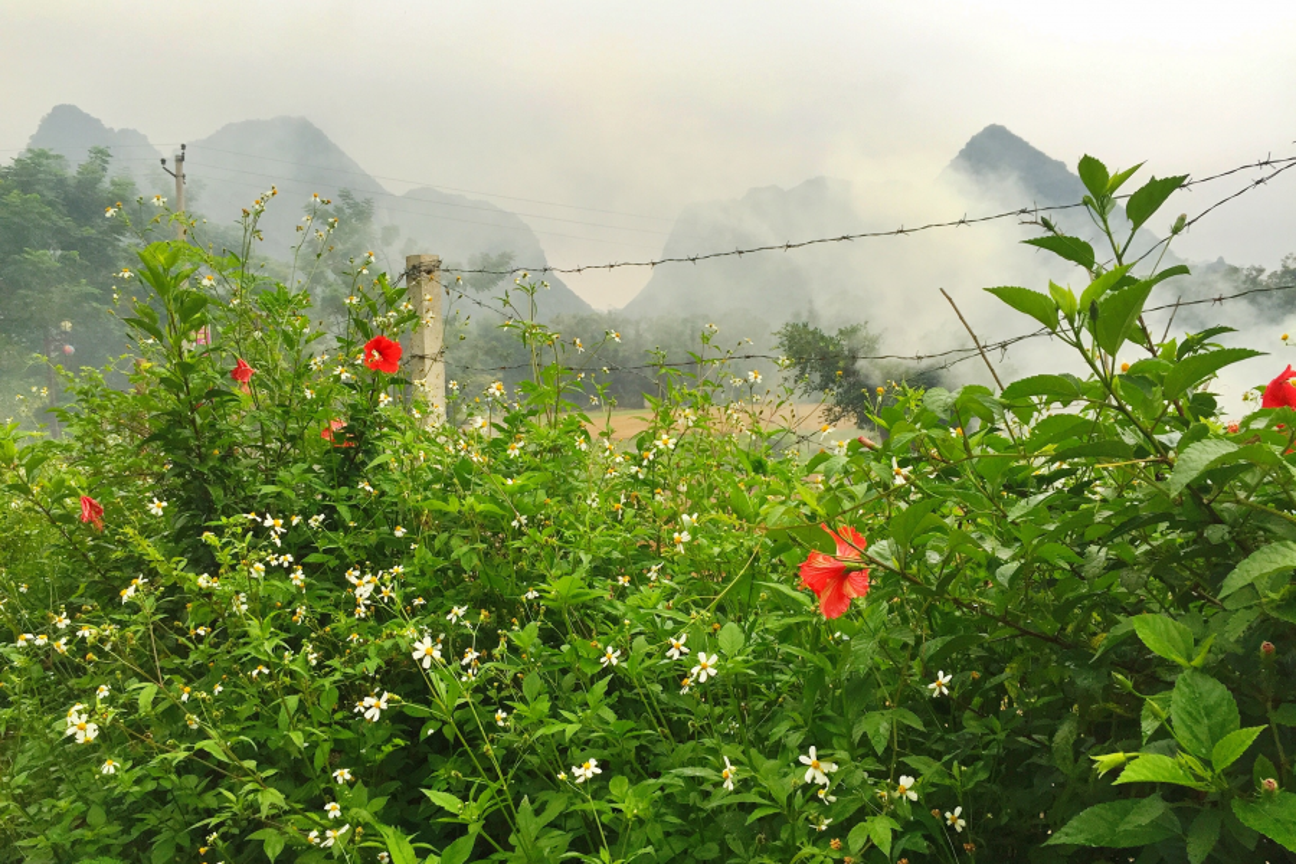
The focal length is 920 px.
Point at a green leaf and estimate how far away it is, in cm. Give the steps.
Location: (1110, 827)
Edges: (1049, 838), (1177, 822)
Size in the image = sqrt((1177 - 1049)**2 + (838 - 822)**2) = 129 px
True size ~ 9.5 cm
Distance from the camera = focal length * true size / size in the image = 920 * 9.5 / 129 = 67.8 cm
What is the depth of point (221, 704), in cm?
137.1
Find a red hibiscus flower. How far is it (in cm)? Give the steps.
Location: (837, 573)
Edges: (825, 617), (847, 526)
Size in the image = sqrt((847 - 825)**2 + (617 - 526)**2) = 94 px
True size ~ 9.4 cm
Distance from the camera = focal length * true size / size in the image = 920 * 9.4 / 94 = 92.0 cm
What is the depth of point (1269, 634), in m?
0.77
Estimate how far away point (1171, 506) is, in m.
0.78
